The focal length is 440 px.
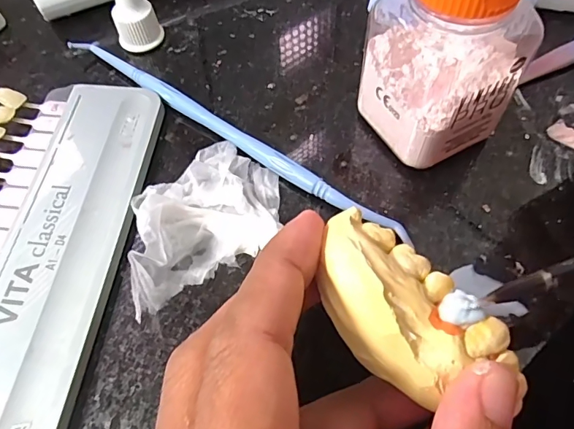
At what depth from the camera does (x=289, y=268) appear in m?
0.097

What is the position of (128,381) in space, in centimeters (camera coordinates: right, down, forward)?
(-4.6, 4.9, 12.9)

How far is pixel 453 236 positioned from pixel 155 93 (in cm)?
12.6

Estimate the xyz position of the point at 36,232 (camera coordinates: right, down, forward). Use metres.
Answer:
(-0.084, 0.006, 0.147)

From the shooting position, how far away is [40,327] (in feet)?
0.432

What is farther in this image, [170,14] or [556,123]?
[170,14]

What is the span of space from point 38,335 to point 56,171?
0.197ft

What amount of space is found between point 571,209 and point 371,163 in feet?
0.229

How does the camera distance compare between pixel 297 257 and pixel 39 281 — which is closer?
pixel 297 257

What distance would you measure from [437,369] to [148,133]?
0.426 feet

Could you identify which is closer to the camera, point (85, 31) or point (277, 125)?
point (277, 125)

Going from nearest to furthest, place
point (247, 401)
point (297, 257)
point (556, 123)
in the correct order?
point (247, 401)
point (297, 257)
point (556, 123)

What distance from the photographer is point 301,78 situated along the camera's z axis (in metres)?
0.187

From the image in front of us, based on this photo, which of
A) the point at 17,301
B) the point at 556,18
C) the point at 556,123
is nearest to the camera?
the point at 17,301

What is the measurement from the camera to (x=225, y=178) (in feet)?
0.514

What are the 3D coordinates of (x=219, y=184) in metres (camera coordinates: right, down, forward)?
(-0.024, -0.010, 0.157)

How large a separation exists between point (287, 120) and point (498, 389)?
0.121 m

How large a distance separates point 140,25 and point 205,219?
0.323ft

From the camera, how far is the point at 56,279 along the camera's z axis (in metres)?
0.139

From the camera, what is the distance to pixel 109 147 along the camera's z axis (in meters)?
0.165

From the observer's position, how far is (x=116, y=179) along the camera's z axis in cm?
15.8

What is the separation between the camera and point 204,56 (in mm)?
197

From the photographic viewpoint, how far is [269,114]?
0.584ft
